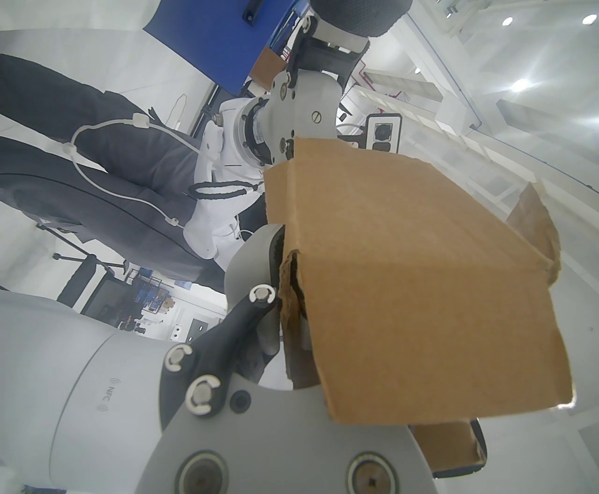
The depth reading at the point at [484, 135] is 4.45 m.
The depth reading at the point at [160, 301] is 3.77 m.
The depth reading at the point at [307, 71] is 0.15 m.
